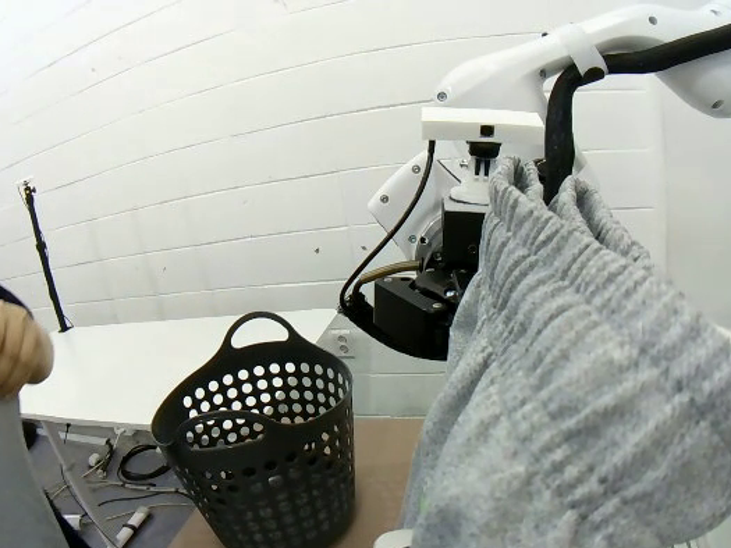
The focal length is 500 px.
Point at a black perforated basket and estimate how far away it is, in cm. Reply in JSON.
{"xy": [238, 416], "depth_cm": 64.1}
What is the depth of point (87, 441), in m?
2.480
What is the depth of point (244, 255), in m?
1.852
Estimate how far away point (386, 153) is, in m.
1.606
